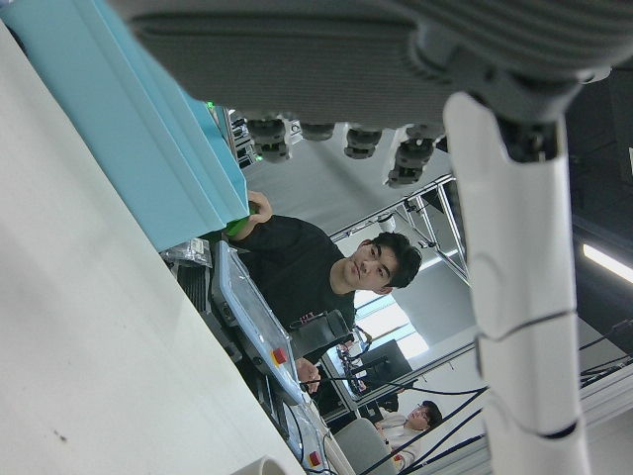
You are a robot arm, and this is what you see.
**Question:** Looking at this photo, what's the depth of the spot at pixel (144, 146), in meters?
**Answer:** Depth: 0.516 meters.

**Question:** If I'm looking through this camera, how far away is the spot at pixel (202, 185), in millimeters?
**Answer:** The camera is 540 millimeters from the spot at pixel (202, 185).

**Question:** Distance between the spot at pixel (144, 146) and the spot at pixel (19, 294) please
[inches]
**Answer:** It's about 10.4 inches.

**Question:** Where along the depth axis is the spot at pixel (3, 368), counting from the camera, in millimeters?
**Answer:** Somewhere near 250 millimeters.

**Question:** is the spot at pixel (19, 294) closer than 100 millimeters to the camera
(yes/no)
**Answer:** No

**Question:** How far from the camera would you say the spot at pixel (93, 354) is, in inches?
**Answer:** 13.2 inches or so.

